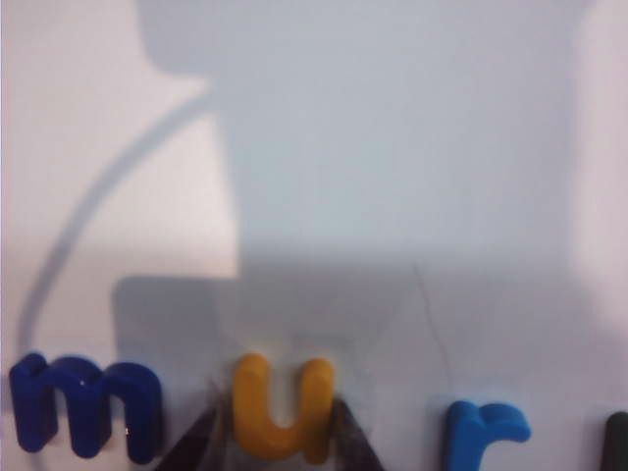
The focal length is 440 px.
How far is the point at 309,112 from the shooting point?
87 millimetres

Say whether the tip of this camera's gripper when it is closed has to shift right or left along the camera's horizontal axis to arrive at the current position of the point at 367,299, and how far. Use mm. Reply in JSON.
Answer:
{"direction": "right", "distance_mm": 19}

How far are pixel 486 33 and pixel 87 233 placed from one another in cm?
8.9

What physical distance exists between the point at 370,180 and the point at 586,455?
0.268 ft

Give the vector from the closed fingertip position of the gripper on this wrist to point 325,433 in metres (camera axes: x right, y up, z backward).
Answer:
(0.010, -0.007, -0.004)

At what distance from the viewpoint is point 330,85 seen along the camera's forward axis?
8.6 centimetres

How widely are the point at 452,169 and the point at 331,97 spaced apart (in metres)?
0.03

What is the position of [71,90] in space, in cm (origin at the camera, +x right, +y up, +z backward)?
(-4.9, 2.9, -8.9)

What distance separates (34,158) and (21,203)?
0.035 ft

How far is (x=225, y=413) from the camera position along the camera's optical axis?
106mm

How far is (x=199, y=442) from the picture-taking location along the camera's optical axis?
81mm

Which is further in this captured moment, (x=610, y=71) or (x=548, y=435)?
(x=548, y=435)

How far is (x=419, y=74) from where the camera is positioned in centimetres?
8.4

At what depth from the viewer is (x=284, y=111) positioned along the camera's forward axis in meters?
0.09

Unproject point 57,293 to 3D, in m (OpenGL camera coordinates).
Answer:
(-0.059, -0.013, -0.101)

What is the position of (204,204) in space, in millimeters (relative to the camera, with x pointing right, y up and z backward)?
(-24, 6, -93)

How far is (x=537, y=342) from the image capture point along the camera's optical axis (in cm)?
9.7

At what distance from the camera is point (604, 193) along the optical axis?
0.09 meters

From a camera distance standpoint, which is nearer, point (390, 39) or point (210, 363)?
point (390, 39)

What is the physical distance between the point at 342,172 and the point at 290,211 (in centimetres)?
1.3

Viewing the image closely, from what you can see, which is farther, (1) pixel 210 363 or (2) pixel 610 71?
(1) pixel 210 363

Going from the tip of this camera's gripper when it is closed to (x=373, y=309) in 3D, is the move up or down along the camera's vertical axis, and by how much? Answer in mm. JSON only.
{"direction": "up", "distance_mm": 21}

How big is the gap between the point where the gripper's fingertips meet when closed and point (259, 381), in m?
0.007

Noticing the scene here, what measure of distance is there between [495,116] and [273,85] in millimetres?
43

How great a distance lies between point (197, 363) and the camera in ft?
0.34
